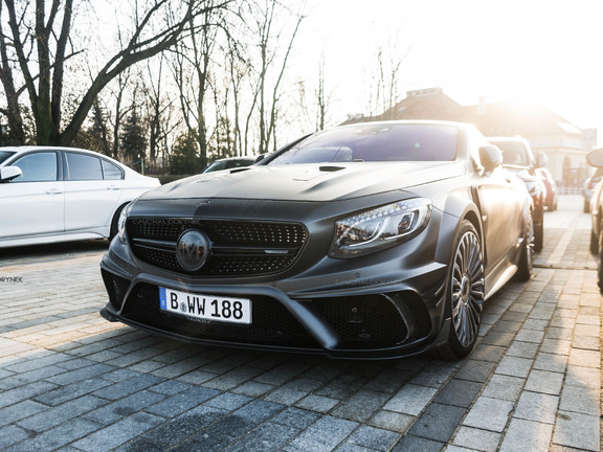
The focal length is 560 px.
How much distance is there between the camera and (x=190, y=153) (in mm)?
26873

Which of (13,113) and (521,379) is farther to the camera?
(13,113)

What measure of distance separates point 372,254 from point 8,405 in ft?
5.86

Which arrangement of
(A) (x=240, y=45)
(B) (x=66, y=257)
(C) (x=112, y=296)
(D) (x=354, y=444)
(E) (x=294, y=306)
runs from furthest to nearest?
(A) (x=240, y=45) > (B) (x=66, y=257) > (C) (x=112, y=296) > (E) (x=294, y=306) > (D) (x=354, y=444)

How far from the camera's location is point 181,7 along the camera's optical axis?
1600 centimetres

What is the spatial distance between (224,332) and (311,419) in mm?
681

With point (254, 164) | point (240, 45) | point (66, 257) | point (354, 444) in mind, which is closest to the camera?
point (354, 444)

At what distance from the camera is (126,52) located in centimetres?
1485

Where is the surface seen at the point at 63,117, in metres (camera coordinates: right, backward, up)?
(-10.22, -23.89, 4.65)

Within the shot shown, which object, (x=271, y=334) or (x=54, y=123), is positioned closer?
(x=271, y=334)

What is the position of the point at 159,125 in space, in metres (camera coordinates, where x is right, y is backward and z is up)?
(-9.26, -36.49, 6.60)

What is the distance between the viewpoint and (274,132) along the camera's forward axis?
31.1 meters

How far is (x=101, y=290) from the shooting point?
5.17 meters

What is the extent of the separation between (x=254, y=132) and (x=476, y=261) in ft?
96.7

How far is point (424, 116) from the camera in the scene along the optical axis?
64180mm

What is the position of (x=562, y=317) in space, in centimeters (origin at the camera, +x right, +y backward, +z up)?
(193, -419, -68)

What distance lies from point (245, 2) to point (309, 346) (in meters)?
14.0

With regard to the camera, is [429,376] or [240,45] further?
[240,45]

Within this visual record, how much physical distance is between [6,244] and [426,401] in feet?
20.1

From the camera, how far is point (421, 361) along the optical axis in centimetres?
317

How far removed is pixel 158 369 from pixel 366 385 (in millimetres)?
1114

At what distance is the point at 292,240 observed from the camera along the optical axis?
8.82 ft

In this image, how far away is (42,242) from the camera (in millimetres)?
7301
